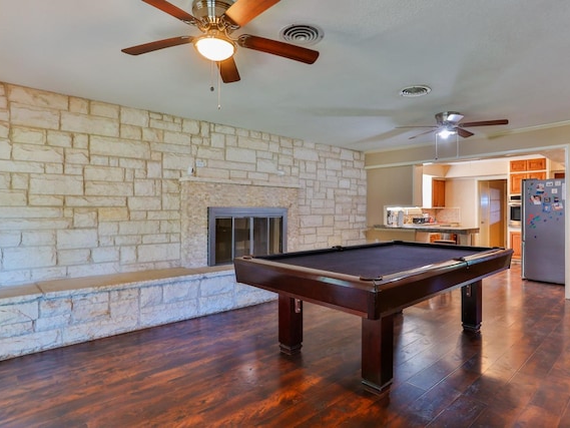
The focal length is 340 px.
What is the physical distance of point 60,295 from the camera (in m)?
2.99

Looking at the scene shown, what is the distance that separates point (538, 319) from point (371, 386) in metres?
2.51

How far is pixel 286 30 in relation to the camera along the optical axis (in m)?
2.16

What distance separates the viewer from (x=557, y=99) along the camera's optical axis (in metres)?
3.34

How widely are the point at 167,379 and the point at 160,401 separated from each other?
0.29m

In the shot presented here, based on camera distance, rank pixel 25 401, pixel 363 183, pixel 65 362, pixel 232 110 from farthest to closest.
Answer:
1. pixel 363 183
2. pixel 232 110
3. pixel 65 362
4. pixel 25 401

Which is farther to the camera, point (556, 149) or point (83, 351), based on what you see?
point (556, 149)

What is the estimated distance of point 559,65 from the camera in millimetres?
2541

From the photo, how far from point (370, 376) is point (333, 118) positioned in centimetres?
295

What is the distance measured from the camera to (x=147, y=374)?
8.21 feet

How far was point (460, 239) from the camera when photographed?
5.81 metres

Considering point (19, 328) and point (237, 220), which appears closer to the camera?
point (19, 328)

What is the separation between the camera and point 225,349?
9.57 feet

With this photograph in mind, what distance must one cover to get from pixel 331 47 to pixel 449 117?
2.01m

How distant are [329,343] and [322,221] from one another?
295 cm

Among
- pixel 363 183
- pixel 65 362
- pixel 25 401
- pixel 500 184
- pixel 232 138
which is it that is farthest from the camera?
pixel 500 184

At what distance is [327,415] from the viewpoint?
1952 millimetres

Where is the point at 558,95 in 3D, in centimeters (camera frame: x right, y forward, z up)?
(263, 322, 114)

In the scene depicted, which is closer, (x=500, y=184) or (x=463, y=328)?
(x=463, y=328)

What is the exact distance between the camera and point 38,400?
86.1 inches

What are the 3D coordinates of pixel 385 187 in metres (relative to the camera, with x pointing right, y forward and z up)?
(1.84, 6.24, 0.48)

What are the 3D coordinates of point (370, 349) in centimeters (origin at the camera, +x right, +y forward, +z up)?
(56, 222, -88)

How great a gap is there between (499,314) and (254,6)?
12.9 ft
